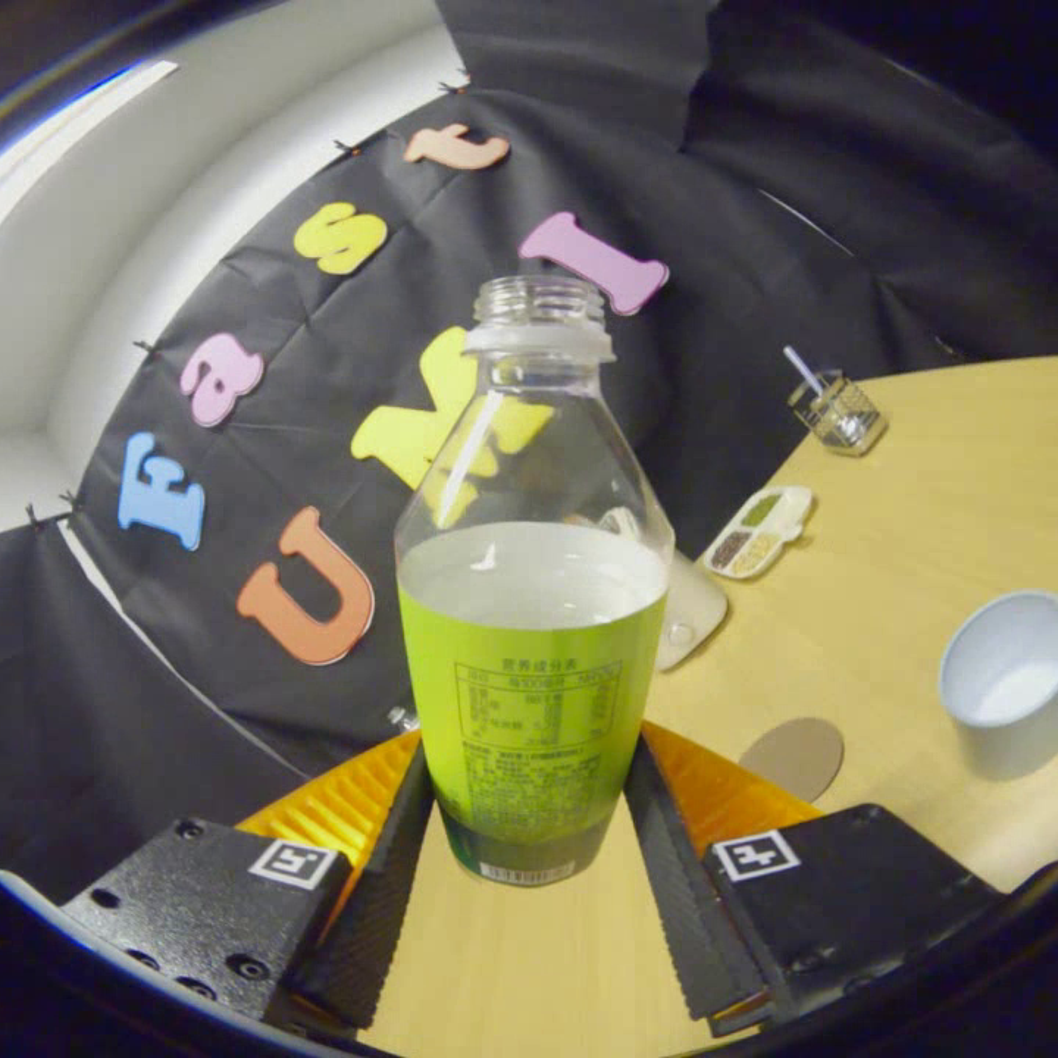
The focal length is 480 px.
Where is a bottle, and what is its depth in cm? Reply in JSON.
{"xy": [534, 534], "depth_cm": 8.7}
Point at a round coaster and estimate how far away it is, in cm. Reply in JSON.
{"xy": [794, 758], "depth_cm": 27.2}
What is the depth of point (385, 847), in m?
0.076
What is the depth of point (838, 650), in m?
0.329
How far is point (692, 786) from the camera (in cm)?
9.5
